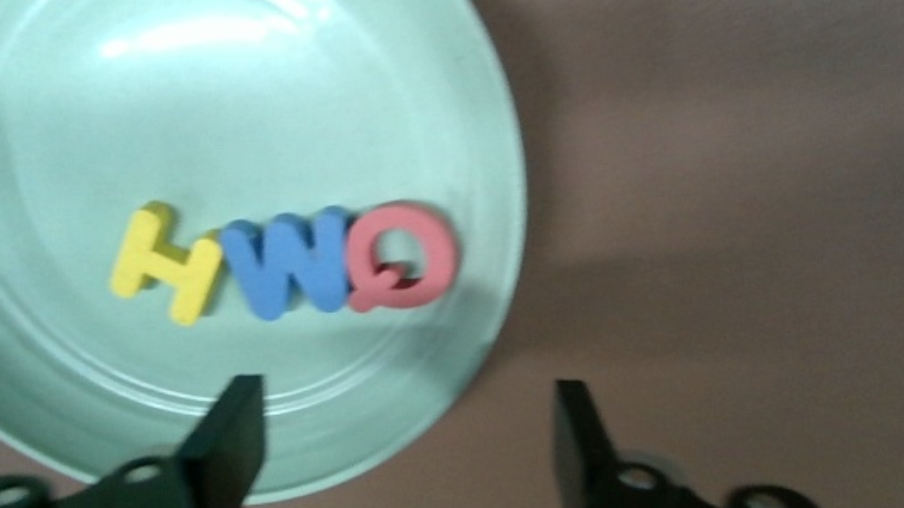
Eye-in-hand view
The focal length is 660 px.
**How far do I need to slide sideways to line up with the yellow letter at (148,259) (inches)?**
left by 3.3in

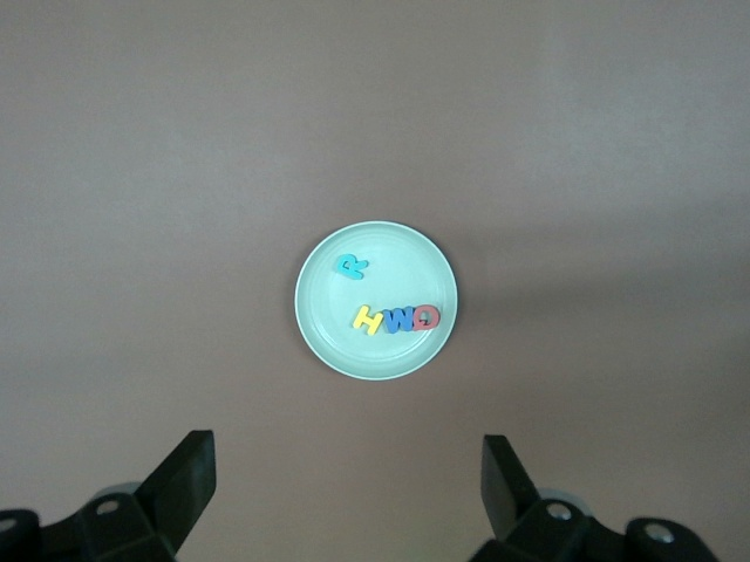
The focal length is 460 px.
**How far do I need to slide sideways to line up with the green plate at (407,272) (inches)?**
right by 1.8in

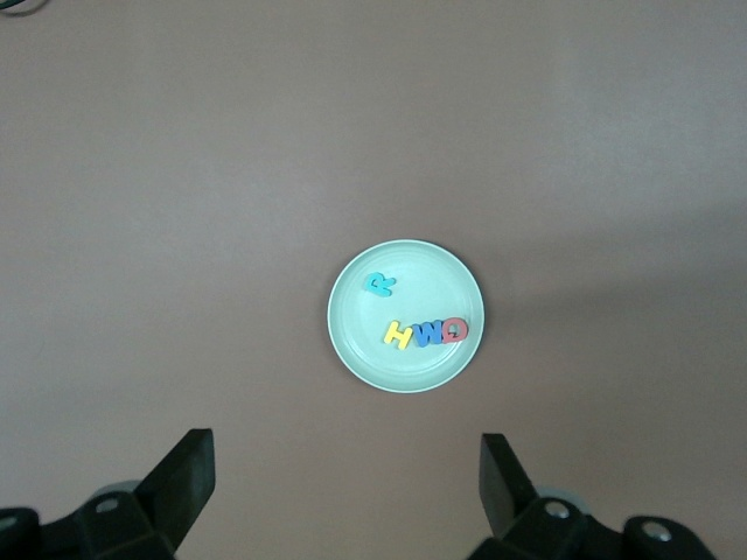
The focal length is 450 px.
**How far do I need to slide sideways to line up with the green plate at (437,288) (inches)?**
right by 3.5in

